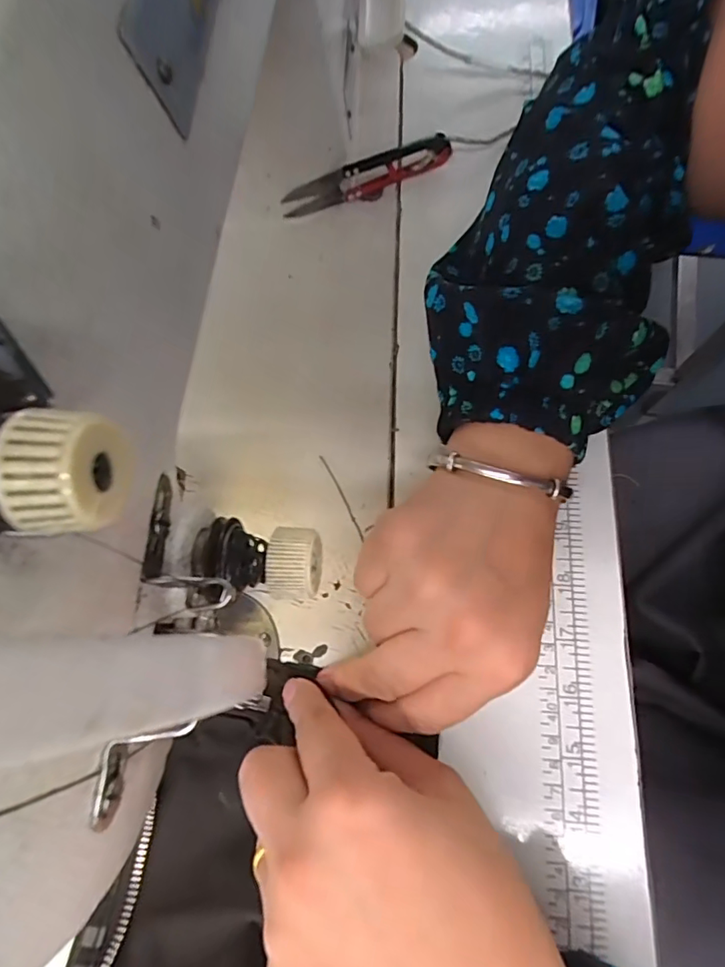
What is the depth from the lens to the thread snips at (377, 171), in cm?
31.4
